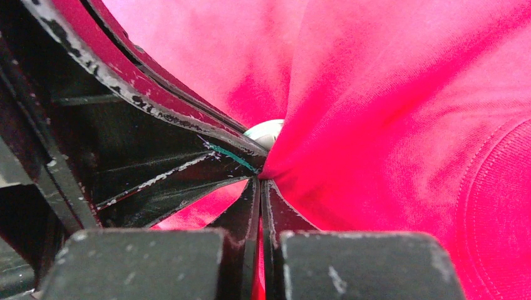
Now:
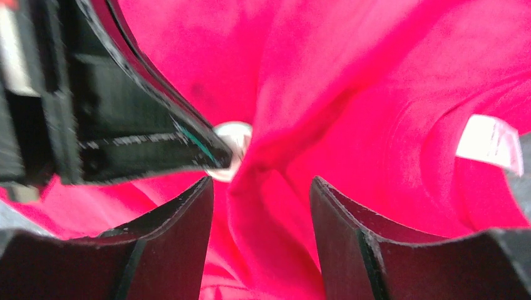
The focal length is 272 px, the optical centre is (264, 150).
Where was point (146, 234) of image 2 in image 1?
on the gripper
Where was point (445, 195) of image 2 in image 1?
out of view
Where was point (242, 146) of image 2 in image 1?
moved
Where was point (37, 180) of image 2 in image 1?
moved
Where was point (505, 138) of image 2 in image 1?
out of view
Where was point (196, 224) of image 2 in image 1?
on the gripper
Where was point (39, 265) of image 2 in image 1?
on the gripper
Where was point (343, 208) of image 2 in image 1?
on the gripper
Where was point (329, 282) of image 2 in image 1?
on the gripper
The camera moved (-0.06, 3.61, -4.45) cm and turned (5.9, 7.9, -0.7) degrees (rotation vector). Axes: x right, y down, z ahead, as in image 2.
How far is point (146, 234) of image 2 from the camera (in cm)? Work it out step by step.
Same point in image 1: it moves with the camera, so can't triangulate
Depth ≈ 7.2 cm
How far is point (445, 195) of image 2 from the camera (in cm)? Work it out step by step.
Same point in image 1: out of view, so can't triangulate
Depth ≈ 16.5 cm
